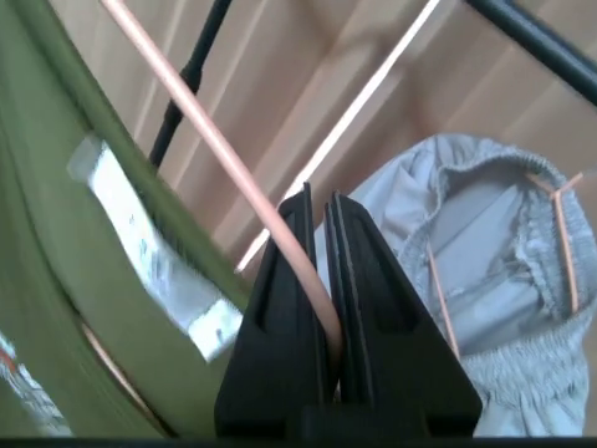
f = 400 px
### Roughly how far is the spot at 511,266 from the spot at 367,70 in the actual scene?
35.2 centimetres.

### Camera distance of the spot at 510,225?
42.1 centimetres.

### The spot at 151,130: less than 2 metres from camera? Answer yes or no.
Yes.

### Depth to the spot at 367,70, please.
60.2 centimetres.

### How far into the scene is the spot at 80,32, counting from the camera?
101.8 centimetres.

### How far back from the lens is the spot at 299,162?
73.2 centimetres.

